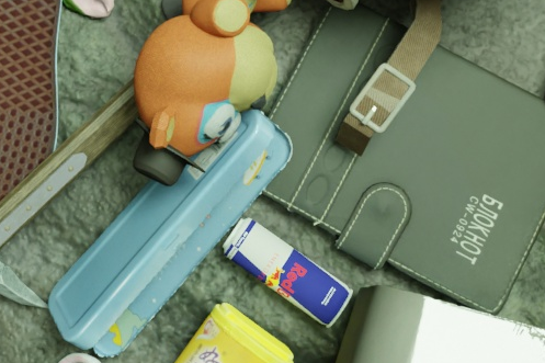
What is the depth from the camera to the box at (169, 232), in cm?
71.8
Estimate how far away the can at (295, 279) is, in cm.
71.9
